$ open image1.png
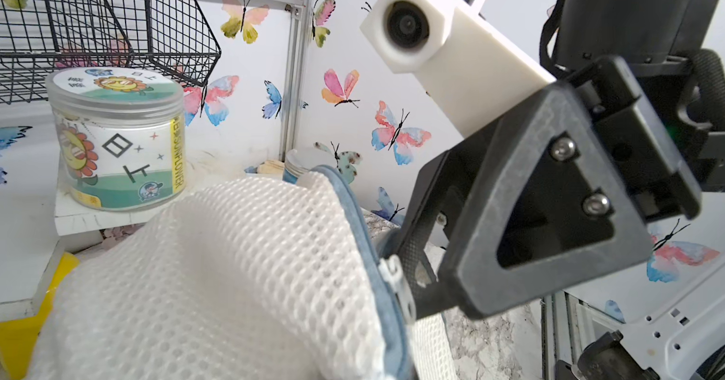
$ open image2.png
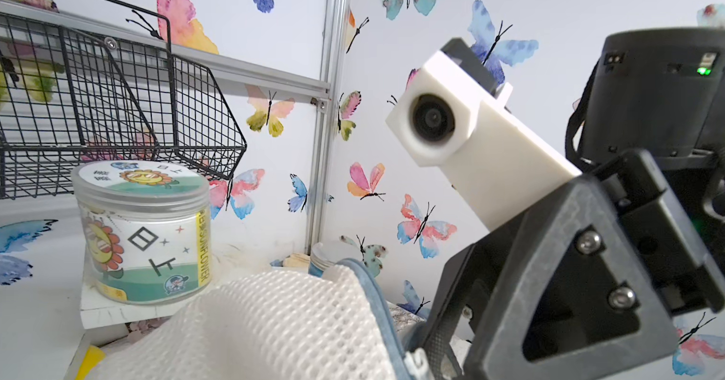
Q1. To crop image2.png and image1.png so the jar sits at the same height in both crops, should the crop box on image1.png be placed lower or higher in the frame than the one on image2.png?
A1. higher

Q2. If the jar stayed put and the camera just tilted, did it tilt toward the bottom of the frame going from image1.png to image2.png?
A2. no

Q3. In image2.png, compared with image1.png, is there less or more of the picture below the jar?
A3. less

